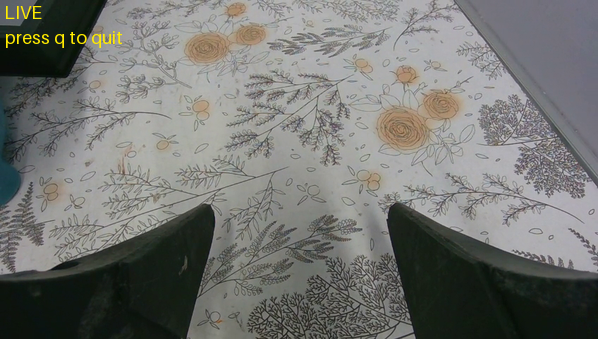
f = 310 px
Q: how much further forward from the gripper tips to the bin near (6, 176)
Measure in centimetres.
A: Approximately 4.5 cm.
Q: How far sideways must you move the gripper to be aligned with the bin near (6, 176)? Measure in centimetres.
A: 19.6 cm to the left.
